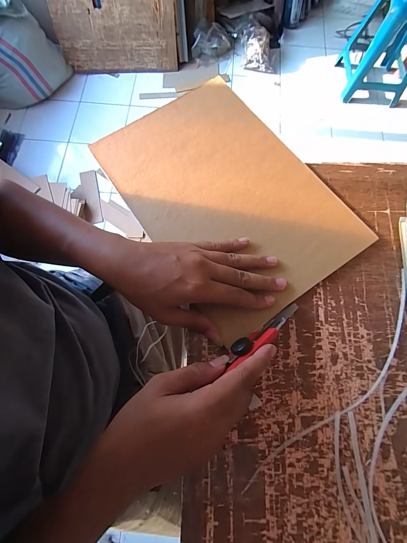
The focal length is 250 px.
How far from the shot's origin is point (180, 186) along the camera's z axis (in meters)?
0.351

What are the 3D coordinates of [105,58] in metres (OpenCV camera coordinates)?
(-0.638, -1.382, 1.656)

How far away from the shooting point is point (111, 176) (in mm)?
357

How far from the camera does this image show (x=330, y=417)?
269mm

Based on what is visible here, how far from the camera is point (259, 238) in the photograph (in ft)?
1.055

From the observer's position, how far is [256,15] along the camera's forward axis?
169.6 cm

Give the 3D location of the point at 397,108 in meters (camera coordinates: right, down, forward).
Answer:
(1.223, -1.024, 1.604)

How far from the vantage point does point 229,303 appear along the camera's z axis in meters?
0.279

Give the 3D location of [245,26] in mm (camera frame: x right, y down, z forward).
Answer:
(273, -1591, 1655)

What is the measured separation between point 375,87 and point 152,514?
2.212 meters

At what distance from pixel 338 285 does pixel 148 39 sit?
1973 mm

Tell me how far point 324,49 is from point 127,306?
7.573 feet

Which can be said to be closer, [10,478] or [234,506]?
[10,478]

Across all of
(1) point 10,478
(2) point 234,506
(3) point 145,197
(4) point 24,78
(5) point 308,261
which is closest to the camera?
(1) point 10,478

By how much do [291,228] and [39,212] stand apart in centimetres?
32.4

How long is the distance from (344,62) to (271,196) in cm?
201.6

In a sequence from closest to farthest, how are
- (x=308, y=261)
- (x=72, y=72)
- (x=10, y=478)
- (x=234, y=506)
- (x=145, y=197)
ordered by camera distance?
(x=10, y=478), (x=234, y=506), (x=308, y=261), (x=145, y=197), (x=72, y=72)

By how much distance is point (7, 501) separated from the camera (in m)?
0.228

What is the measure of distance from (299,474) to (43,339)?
0.303m

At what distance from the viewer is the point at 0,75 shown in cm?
145.0

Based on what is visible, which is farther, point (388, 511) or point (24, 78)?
point (24, 78)

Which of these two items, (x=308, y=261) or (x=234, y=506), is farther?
(x=308, y=261)

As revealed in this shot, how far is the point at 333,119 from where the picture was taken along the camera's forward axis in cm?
157.7
